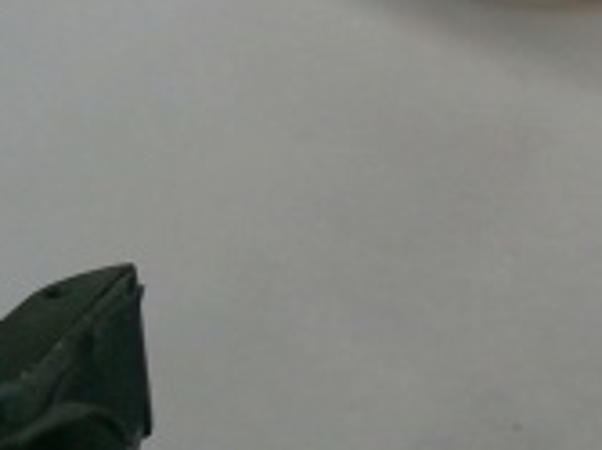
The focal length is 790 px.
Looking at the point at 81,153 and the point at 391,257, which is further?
the point at 81,153

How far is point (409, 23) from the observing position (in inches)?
8.57

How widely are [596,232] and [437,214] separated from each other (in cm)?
3.6

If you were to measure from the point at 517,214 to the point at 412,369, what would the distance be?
0.150 feet

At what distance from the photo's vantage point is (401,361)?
0.161 m

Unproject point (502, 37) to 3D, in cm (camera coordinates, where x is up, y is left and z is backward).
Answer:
(5.0, -5.5, -21.0)

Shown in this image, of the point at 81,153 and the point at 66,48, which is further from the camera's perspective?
the point at 66,48

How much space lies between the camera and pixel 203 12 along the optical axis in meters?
0.232

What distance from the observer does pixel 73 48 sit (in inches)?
9.16

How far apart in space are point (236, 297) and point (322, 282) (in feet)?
0.063

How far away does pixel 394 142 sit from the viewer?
0.637 ft

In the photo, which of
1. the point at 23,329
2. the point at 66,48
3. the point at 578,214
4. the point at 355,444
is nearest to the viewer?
the point at 23,329

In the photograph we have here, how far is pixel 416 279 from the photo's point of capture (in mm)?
172

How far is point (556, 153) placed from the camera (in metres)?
0.186

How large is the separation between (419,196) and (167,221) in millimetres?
60

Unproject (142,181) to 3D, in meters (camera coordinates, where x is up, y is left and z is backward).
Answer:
(0.010, 0.038, -0.198)

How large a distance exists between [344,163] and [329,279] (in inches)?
1.28

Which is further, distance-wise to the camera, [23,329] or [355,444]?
[355,444]

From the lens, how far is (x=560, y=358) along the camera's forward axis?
0.156 m

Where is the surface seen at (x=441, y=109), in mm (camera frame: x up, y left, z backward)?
(29, -36, -198)

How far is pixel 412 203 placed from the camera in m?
0.183

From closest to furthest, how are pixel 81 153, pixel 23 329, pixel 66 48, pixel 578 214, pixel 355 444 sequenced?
pixel 23 329
pixel 355 444
pixel 578 214
pixel 81 153
pixel 66 48
